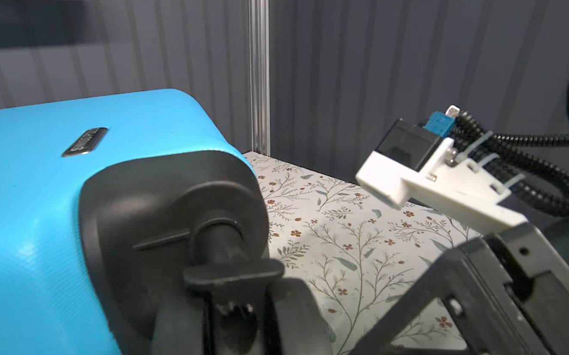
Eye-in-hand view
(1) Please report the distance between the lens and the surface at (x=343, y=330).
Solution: 30.6 cm
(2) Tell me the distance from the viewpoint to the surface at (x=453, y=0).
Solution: 49.0 cm
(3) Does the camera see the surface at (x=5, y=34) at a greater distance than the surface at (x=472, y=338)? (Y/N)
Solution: Y
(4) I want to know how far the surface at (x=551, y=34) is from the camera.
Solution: 44.0 cm
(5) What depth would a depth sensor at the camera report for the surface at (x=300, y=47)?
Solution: 68.3 cm
